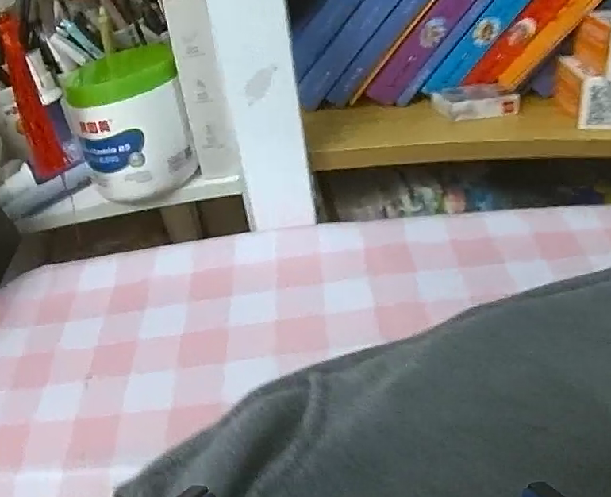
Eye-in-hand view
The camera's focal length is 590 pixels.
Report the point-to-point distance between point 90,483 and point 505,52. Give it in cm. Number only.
38.2

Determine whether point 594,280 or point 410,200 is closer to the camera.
point 594,280

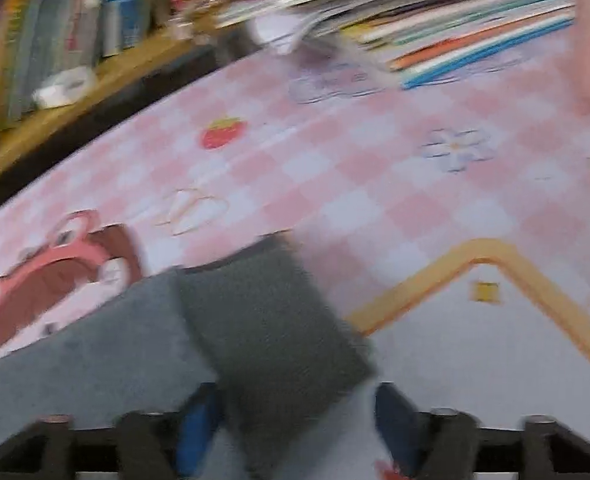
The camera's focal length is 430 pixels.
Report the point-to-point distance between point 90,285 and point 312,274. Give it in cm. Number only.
14.9

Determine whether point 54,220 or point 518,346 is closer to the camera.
point 518,346

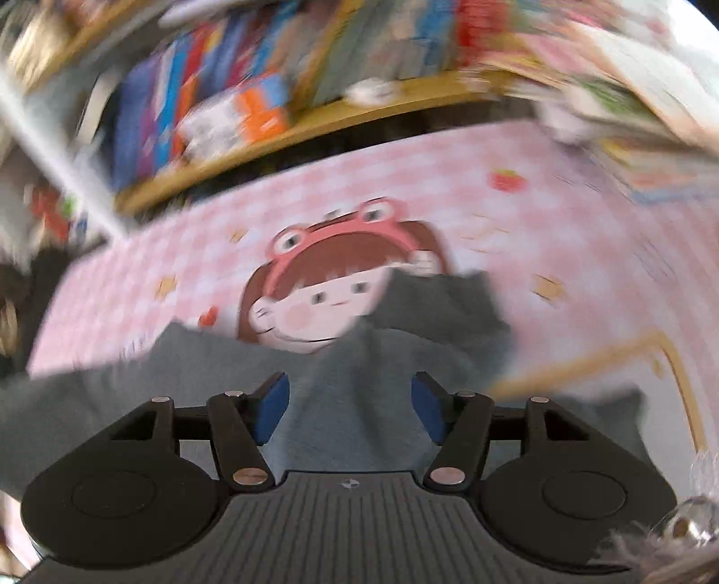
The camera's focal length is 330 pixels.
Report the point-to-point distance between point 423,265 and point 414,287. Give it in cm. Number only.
2.4

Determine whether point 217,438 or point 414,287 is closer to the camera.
point 217,438

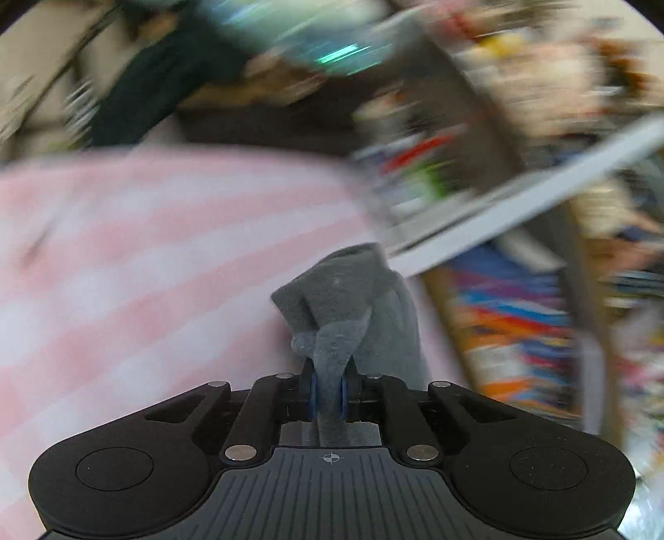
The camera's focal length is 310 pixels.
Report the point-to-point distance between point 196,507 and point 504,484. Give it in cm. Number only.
5.8

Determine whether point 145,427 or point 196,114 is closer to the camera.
point 145,427

